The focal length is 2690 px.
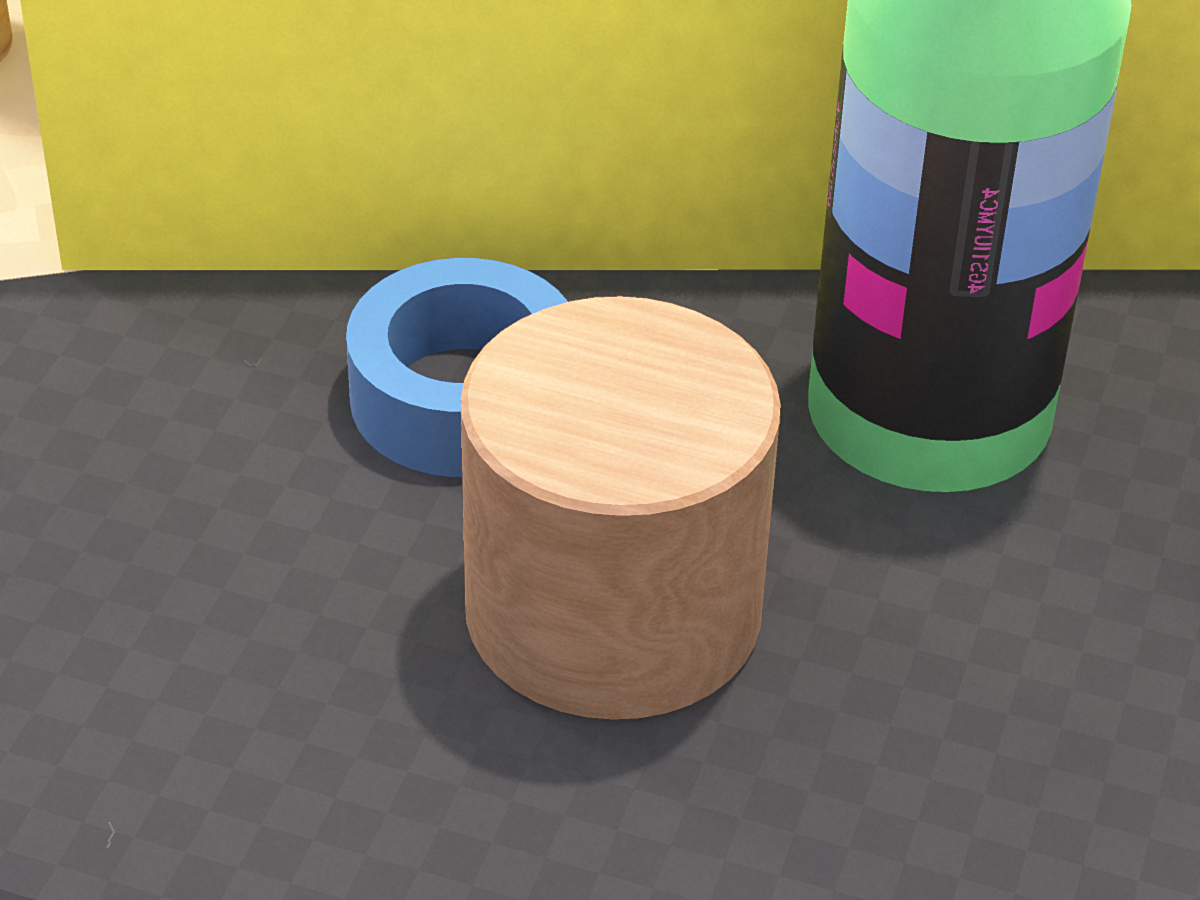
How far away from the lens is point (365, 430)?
57.4 centimetres

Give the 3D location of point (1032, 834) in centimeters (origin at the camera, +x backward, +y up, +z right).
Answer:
(-50.3, -7.2, 8.1)

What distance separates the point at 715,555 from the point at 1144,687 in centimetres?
9.6

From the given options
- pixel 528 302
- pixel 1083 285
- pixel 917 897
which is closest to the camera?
pixel 917 897

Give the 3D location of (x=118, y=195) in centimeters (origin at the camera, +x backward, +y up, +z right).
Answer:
(-60.0, 5.7, -10.7)

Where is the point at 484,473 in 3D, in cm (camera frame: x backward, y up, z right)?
(-49.2, -0.4, -2.1)

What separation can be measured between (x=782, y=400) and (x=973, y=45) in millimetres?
118

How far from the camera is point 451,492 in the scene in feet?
1.855

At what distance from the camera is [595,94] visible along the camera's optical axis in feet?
1.915

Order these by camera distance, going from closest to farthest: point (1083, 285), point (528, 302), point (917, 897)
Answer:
point (917, 897), point (528, 302), point (1083, 285)

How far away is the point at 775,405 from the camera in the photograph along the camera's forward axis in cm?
50.1

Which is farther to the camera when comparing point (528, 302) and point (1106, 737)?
point (528, 302)

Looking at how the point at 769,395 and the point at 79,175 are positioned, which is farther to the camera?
the point at 79,175

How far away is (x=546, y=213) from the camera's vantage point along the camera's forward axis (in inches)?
23.87

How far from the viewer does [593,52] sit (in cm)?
57.6

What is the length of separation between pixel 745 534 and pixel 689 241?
129 millimetres

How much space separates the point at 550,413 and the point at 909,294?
83mm

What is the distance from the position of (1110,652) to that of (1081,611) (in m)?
0.012

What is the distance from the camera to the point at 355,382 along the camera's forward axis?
0.569 metres

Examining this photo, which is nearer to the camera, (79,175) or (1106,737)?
(1106,737)

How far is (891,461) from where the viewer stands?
0.566 m

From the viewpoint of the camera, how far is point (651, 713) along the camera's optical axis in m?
0.520

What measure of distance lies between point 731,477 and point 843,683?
0.064m
